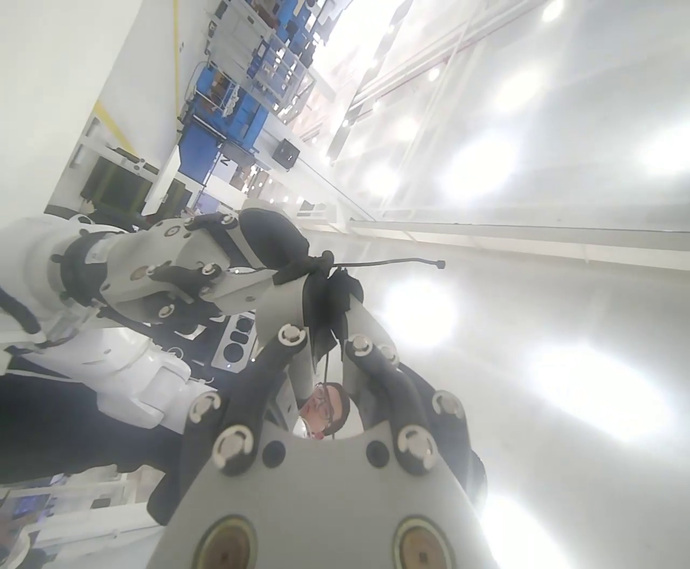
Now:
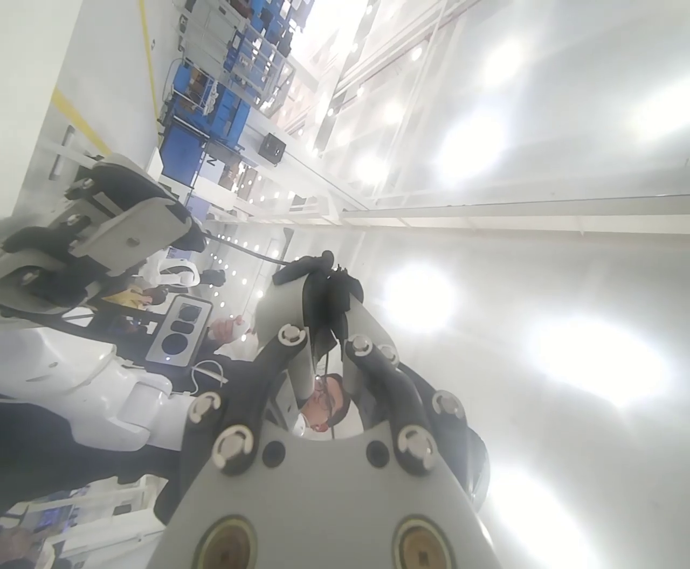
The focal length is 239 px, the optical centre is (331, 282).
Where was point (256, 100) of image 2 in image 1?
[275, 106]
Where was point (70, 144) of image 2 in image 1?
[94, 135]
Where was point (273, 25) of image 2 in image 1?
[297, 36]
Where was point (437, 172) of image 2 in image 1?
[447, 190]
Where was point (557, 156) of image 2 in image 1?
[566, 183]
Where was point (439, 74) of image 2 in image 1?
[454, 95]
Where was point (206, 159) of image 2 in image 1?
[220, 159]
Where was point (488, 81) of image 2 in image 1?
[502, 106]
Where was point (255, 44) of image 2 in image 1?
[279, 53]
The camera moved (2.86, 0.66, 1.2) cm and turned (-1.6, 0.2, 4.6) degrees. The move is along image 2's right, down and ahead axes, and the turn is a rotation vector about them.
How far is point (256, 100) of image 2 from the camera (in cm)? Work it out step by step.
Match in image 1: (275, 106)
Lens distortion: small
Corrected for the turn = (275, 106) rotated by (1.6, -0.2, -4.6) degrees = (258, 101)
Parallax in x = 258 - 256 = 2 px, too small to triangulate
Estimated depth ≈ 480.4 cm
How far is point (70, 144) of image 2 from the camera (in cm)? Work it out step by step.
Match in image 1: (94, 135)
Lens distortion: small
Corrected for the turn = (94, 135) rotated by (1.6, -0.2, -4.6) degrees = (77, 145)
Parallax in x = 77 - 70 = 7 px, too small to triangulate
Estimated depth ≈ 215.8 cm
